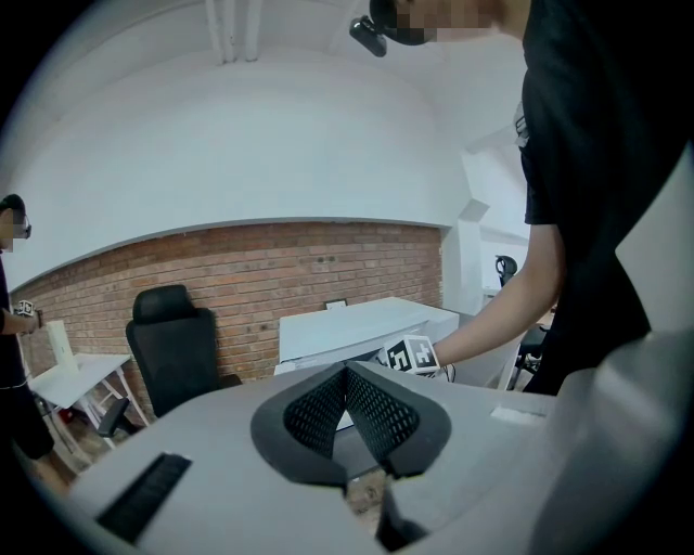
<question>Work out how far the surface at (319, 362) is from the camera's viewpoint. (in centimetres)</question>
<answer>29.4 centimetres</answer>
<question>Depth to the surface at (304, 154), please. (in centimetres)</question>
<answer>76.3 centimetres</answer>
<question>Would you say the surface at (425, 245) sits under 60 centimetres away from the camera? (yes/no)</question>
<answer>no</answer>
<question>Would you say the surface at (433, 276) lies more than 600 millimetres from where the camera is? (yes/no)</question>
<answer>yes</answer>
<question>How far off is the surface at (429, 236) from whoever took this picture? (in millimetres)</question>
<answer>1332 millimetres</answer>
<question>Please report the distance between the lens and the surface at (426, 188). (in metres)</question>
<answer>1.114 metres</answer>
